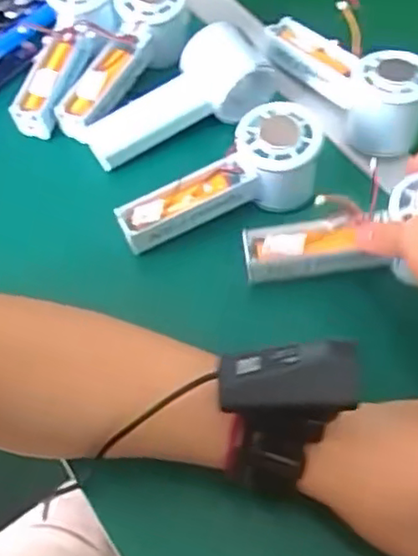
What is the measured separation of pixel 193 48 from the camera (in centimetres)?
52.1

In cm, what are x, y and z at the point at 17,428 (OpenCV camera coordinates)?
(-10.7, 8.4, 36.1)

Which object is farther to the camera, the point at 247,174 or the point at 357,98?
the point at 357,98

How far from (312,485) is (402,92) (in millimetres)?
282

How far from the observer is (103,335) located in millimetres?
371

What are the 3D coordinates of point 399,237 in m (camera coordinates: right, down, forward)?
(0.112, -0.024, 0.388)

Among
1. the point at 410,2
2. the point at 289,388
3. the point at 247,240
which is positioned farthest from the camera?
the point at 410,2

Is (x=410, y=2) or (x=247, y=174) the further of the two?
(x=410, y=2)

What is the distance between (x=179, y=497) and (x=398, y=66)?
0.334 metres

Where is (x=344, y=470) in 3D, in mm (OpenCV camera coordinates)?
(67, 96, 326)

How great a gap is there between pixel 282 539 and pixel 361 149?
300 millimetres

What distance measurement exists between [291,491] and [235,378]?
0.278 ft

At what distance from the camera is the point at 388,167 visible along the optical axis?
51.0 centimetres

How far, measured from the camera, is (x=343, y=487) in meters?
0.326

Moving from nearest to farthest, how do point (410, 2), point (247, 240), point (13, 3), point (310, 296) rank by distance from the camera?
1. point (247, 240)
2. point (310, 296)
3. point (13, 3)
4. point (410, 2)

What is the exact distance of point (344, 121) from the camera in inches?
20.49

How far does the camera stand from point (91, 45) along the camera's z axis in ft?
1.727

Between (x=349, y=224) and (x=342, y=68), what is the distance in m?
0.156

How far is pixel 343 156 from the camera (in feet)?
1.718

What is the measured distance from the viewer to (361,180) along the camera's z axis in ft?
1.648

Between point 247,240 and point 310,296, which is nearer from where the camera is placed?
point 247,240

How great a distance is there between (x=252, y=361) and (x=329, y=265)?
142 millimetres

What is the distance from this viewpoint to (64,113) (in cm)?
50.4
